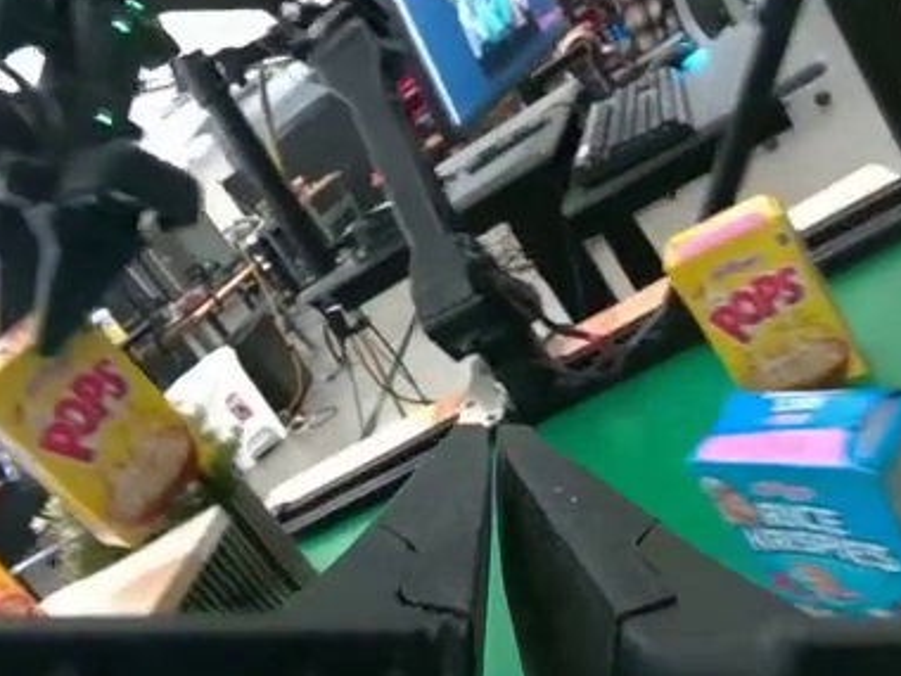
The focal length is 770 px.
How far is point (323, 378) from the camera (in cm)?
481.6
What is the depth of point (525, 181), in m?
1.041
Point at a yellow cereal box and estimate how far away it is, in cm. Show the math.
Position in the image: (750, 283)
Edges: (710, 339), (822, 275)
Span in pixels = sqrt((822 - 710)^2 + (339 - 275)^2) = 129 px
True span: about 7.4 cm
Depth = focal length * true span / span in pixels = 770 * 7.4 / 129 = 44.2 cm
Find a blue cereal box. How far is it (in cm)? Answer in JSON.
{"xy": [823, 468], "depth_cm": 24.3}
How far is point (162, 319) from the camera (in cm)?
496.0
